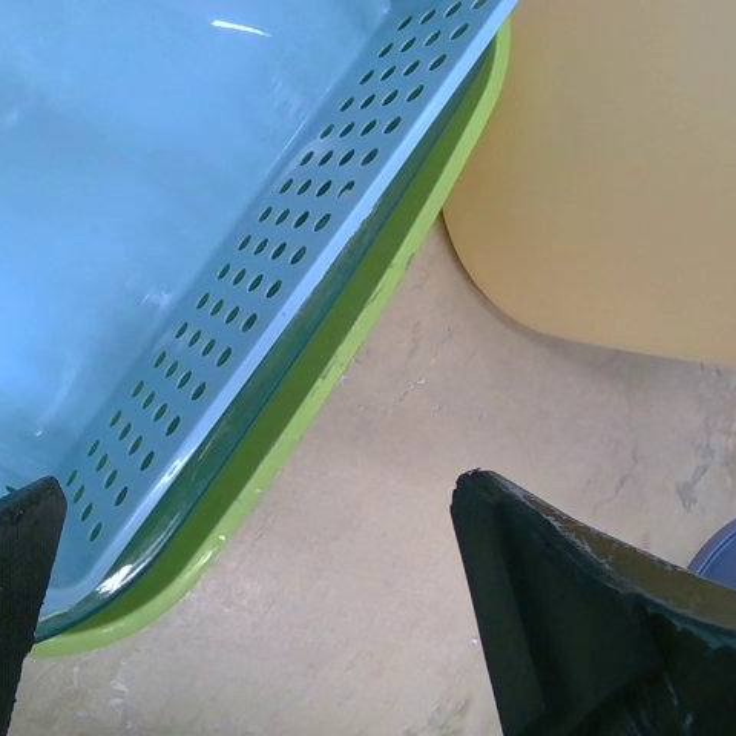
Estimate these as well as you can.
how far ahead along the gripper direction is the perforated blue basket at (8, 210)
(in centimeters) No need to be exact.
about 14 centimeters
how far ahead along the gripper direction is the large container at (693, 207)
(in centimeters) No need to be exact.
about 12 centimeters
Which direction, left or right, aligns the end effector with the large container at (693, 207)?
right
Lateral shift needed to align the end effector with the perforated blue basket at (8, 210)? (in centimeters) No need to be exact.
left by 11 centimeters
